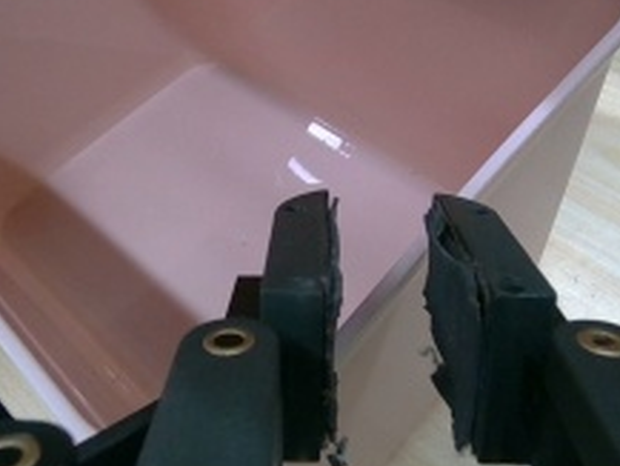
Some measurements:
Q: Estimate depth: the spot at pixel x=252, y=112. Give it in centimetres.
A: 31.2 cm
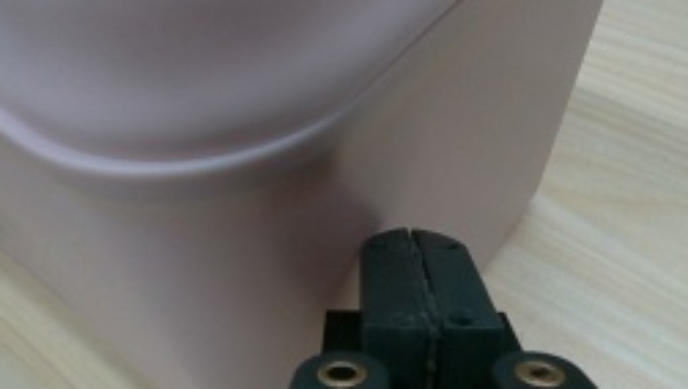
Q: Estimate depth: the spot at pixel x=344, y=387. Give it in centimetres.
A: 6.8 cm
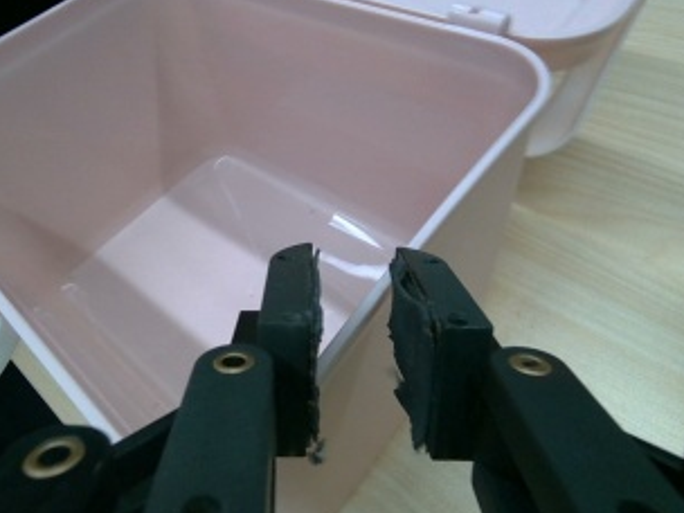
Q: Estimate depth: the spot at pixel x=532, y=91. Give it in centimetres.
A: 15.1 cm
